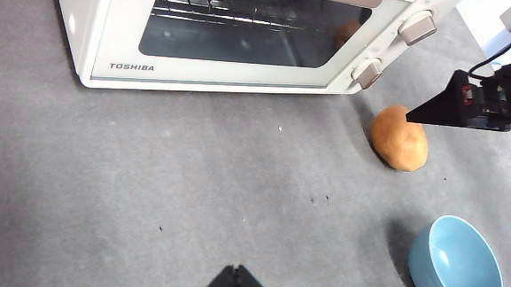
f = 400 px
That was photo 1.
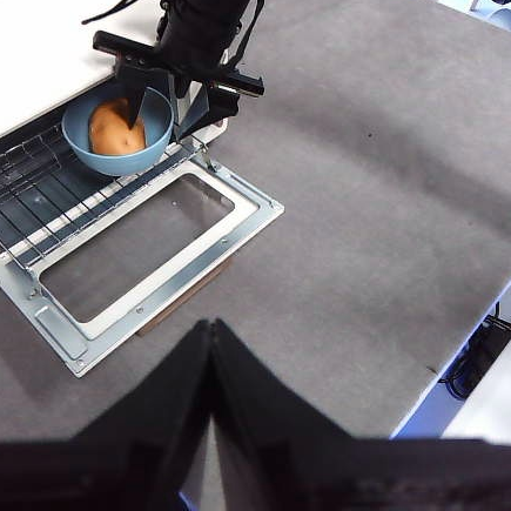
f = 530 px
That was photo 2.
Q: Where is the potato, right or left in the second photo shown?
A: left
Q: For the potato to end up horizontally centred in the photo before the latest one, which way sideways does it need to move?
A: left
